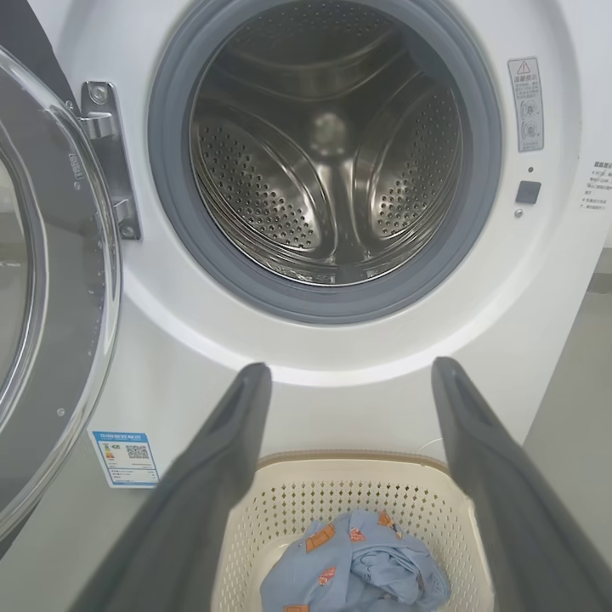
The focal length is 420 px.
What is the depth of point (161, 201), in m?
0.376
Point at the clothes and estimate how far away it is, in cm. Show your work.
Pixel: (354, 569)
Endpoints: (278, 560), (436, 560)
Span in pixels = 436 - 278 = 158 px
Actual span ≈ 16.7 cm
Depth = focal length × actual span / span in pixels = 420 × 16.7 / 158 = 44.4 cm
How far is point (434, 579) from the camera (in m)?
0.444
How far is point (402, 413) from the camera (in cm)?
51.0
